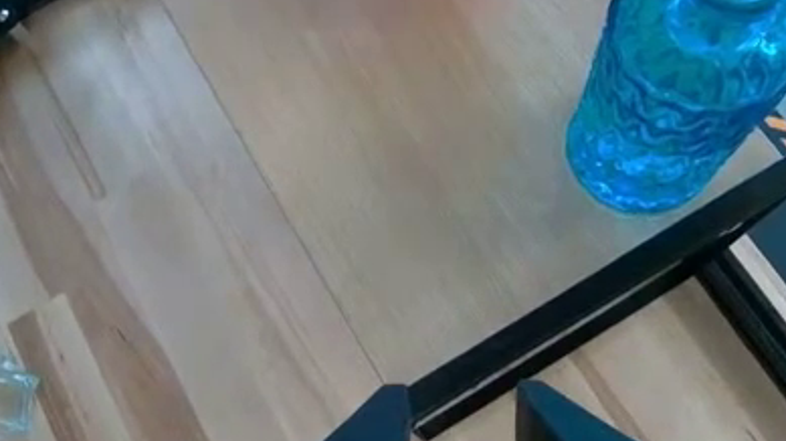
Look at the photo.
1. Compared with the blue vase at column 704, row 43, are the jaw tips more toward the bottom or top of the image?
bottom
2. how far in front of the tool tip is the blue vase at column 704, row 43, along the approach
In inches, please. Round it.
about 4 inches
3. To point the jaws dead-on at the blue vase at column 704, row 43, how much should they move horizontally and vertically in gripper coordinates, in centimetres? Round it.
8 centimetres to the right / 6 centimetres up
